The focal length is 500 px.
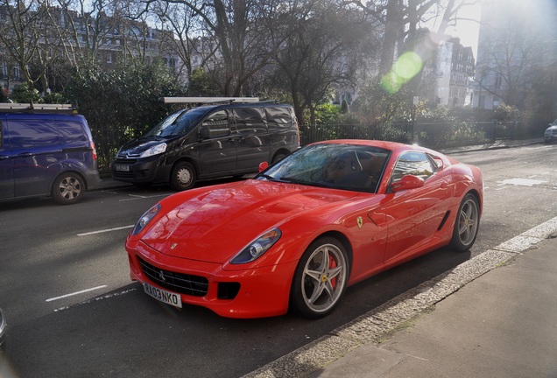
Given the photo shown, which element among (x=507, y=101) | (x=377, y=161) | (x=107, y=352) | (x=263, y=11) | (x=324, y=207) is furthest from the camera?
(x=507, y=101)

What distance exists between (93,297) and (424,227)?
11.0 ft

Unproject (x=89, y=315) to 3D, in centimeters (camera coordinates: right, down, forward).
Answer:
(-159, 107, 421)

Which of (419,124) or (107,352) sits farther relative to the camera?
(419,124)

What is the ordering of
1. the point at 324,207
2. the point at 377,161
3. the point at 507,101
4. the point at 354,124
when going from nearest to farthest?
1. the point at 324,207
2. the point at 377,161
3. the point at 354,124
4. the point at 507,101

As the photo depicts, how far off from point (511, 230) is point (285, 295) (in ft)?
16.5

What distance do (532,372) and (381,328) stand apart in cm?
106

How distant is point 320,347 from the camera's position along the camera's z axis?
11.5ft

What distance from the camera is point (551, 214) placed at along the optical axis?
875cm

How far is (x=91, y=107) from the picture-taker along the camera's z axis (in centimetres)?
1375

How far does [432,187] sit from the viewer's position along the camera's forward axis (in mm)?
5426

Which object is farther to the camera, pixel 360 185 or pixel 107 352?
pixel 360 185

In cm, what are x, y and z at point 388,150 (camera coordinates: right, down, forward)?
(117, -41, 533)

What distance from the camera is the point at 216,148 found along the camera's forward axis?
39.7 ft

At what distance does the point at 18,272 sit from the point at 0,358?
109 inches

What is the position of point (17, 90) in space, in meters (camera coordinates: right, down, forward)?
(-15.75, -5.93, 30.16)

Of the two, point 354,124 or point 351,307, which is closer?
point 351,307

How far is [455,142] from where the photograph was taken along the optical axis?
28.2 m

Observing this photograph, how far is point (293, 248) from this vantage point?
3.82 metres

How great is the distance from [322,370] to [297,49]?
63.4 feet

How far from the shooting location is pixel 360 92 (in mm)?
24531

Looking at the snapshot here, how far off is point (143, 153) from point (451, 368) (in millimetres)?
9310

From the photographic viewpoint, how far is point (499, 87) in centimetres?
7106
